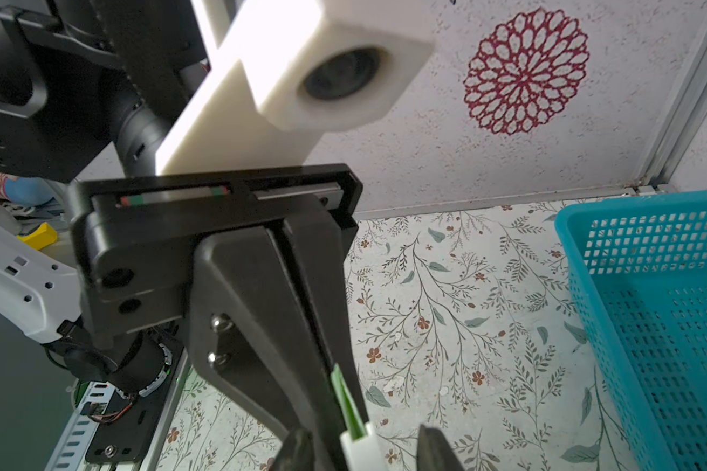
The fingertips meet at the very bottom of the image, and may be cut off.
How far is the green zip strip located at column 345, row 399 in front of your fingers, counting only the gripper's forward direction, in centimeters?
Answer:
1.0 centimeters more.
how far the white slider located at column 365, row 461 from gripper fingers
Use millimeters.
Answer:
Close to 3 millimeters.
